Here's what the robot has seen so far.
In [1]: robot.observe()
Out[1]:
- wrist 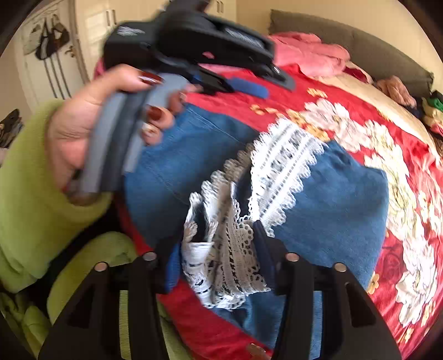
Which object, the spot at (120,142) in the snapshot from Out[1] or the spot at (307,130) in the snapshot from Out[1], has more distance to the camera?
The spot at (307,130) in the snapshot from Out[1].
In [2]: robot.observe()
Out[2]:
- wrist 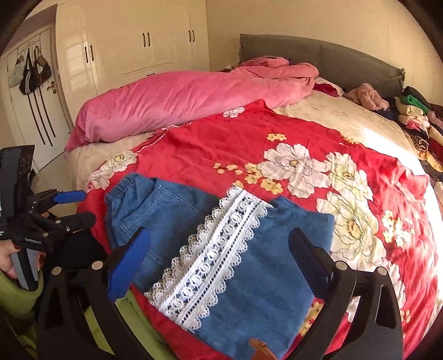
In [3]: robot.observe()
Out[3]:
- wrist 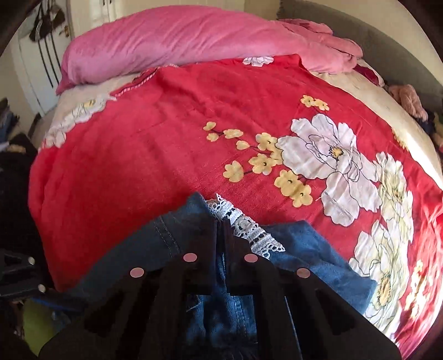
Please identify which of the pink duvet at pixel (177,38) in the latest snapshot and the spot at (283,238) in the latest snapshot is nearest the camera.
The spot at (283,238) in the latest snapshot.
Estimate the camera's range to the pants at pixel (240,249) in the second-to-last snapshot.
204 mm.
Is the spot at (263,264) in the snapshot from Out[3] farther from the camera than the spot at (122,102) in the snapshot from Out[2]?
No.
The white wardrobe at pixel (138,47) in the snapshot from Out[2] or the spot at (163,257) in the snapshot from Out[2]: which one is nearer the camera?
The spot at (163,257) in the snapshot from Out[2].
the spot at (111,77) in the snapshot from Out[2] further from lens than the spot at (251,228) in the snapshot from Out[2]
Yes.
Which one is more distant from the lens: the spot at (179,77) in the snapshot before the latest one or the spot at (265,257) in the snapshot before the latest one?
The spot at (179,77) in the snapshot before the latest one.
